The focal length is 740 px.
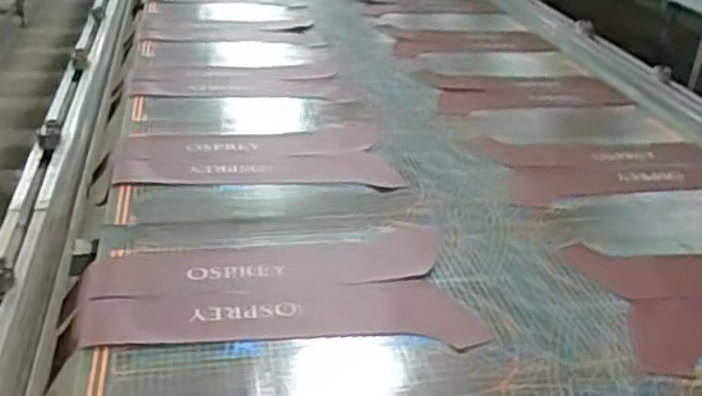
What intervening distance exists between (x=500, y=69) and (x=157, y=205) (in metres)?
0.759

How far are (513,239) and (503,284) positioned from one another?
10.2 cm

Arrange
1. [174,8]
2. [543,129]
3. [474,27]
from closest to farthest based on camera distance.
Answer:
[543,129] < [474,27] < [174,8]

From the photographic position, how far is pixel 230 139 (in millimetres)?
1247

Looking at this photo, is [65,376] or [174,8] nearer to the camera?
[65,376]

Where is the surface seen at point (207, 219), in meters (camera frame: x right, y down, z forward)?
(-0.199, 0.029, 1.025)

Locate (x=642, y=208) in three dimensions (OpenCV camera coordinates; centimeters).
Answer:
(42.1, 1.6, 107.1)

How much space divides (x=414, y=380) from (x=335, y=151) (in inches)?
20.15

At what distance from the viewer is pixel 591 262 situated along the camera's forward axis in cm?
96.8

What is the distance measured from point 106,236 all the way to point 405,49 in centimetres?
80.9

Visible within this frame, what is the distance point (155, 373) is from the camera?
2.480 feet

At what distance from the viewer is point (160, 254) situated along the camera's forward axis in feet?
3.131

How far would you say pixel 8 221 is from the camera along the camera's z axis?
95.8 centimetres

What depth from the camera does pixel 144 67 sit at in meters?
1.514

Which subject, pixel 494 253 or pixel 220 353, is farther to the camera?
pixel 494 253

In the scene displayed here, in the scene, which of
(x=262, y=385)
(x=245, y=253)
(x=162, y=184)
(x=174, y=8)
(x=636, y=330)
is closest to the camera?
(x=262, y=385)

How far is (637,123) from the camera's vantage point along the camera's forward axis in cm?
132.5

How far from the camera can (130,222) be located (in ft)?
3.413

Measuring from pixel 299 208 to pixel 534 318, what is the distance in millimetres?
364

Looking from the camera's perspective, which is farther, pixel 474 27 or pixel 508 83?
pixel 474 27

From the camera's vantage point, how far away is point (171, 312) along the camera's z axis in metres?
0.840

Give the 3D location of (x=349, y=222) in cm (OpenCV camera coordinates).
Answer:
(-0.3, 3.5, 103.6)

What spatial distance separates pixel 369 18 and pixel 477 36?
301 mm
